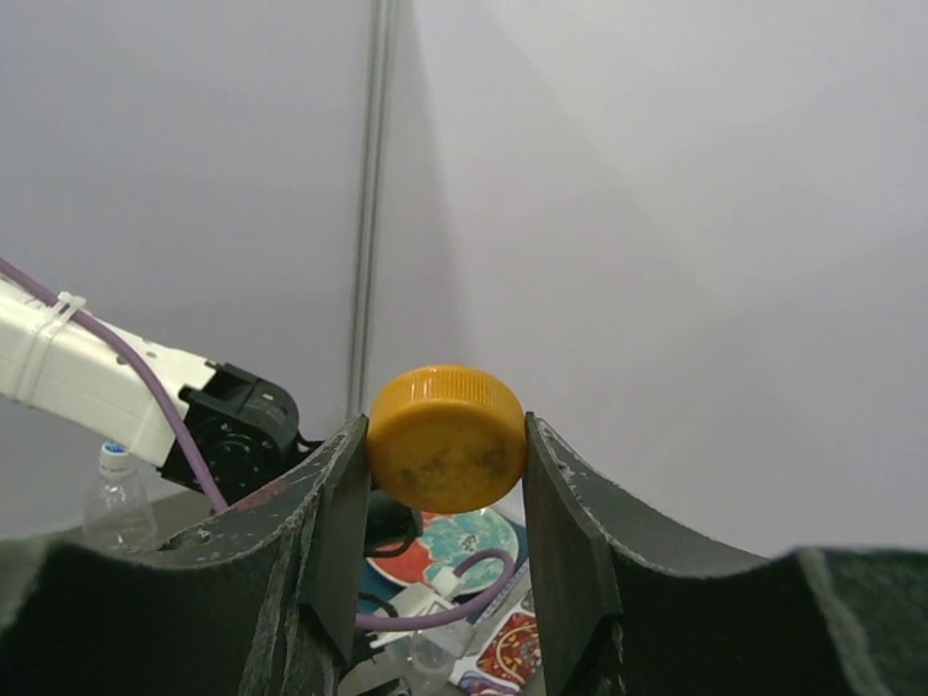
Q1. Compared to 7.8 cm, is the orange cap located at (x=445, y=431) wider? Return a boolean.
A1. False

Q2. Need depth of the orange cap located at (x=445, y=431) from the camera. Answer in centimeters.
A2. Estimated at 13.1 cm.

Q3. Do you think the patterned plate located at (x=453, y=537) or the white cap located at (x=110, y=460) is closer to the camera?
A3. The white cap, by the look of it.

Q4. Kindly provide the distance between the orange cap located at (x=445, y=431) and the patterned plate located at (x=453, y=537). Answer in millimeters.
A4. Roughly 719 mm.

